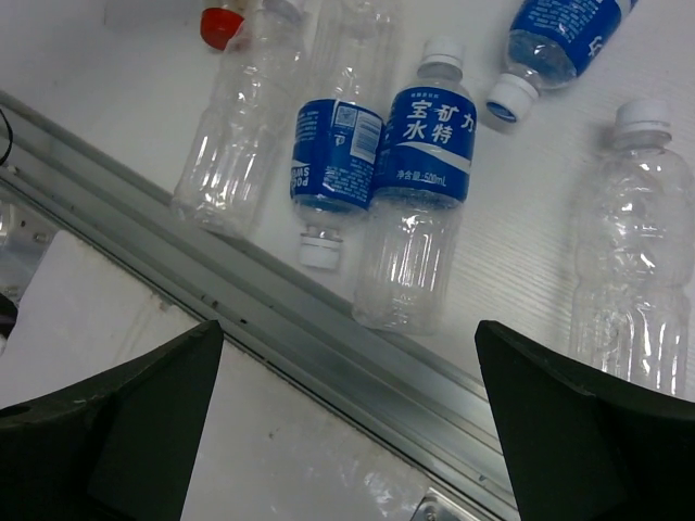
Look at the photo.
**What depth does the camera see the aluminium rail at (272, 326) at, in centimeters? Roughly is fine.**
Looks like 35 centimeters.

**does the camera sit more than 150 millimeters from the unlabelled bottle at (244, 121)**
Yes

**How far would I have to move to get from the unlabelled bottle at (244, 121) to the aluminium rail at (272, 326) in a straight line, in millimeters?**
My estimate is 167 millimeters.

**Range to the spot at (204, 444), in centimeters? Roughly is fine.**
Maybe 35 centimeters.

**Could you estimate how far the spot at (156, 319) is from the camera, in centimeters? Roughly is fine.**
About 38 centimeters from the camera.

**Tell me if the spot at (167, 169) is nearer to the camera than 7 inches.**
No

